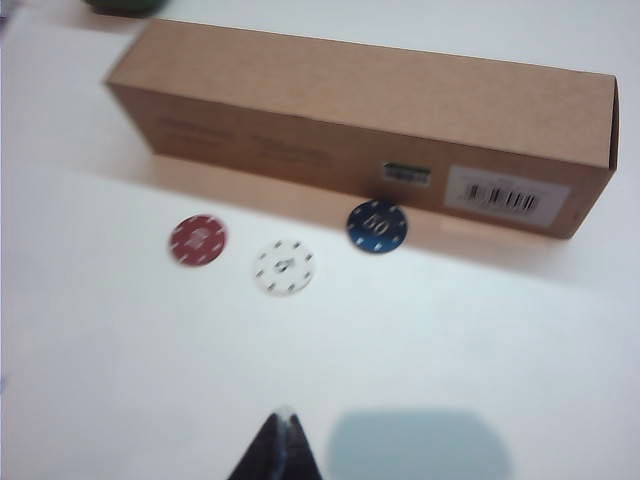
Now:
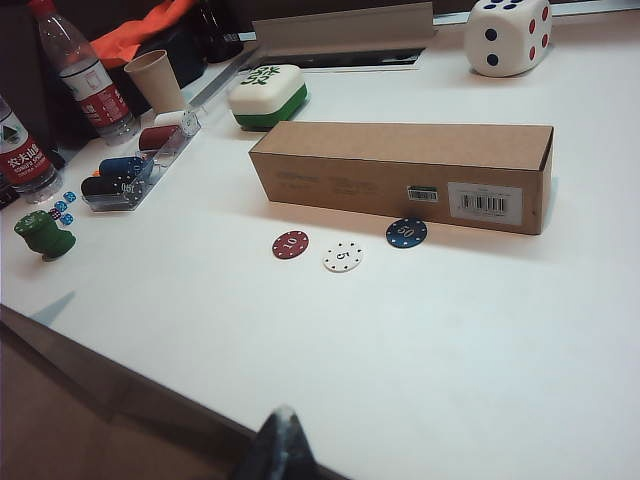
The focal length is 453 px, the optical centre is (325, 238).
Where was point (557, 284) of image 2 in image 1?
[602, 328]
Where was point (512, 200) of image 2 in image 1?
[549, 199]
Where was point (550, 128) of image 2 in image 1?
[612, 80]
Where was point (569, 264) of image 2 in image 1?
[615, 292]
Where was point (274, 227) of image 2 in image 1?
[168, 205]
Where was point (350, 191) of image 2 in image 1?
[287, 157]
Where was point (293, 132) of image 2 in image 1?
[179, 46]
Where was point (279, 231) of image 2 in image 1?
[177, 214]
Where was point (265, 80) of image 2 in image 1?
out of view
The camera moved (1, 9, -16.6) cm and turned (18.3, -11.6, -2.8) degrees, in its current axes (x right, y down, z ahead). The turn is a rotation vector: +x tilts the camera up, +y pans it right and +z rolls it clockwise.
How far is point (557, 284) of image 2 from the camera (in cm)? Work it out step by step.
Same point in image 1: (602, 328)
Lens distortion: small
With the camera's turn undone = (602, 328) rotated by (-18.3, 11.6, 2.8) degrees = (796, 552)
Disparity in y = 552 - 284 = 268 px
Pixels from centre = 552 - 238 = 314 px
Depth = (focal length * move down - pixels from centre * move ahead) / disparity = (453 * 9 - 314 * (-16.6)) / 268 = (4077 - (-5212.4)) / 268 = 9289.4 / 268 = 34.7 cm
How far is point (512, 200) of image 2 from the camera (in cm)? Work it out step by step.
Same point in image 1: (549, 199)
Lens distortion: small
With the camera's turn undone = (549, 199) rotated by (-18.3, 11.6, 2.8) degrees = (686, 367)
Disparity in x = 686 - 512 = 174 px
Pixels from centre = 686 - 325 = 361 px
Depth = (focal length * move right - pixels from centre * move ahead) / disparity = (453 * 1 - 361 * (-16.6)) / 174 = (453 - (-5992.6)) / 174 = 6445.6 / 174 = 37.0 cm
